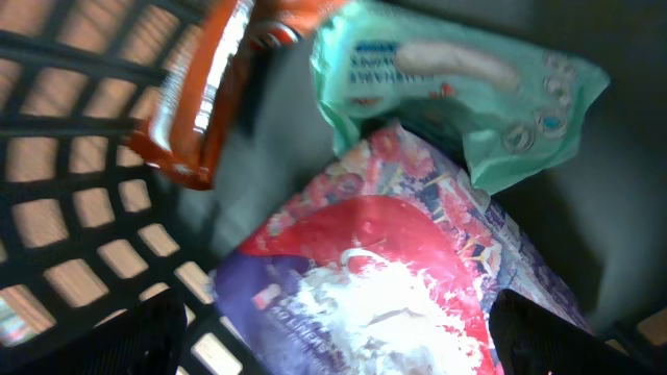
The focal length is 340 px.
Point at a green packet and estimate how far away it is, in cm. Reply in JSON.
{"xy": [492, 95], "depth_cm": 13.0}
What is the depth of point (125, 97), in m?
0.147
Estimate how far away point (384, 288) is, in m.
0.128
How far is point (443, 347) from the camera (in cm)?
12.8
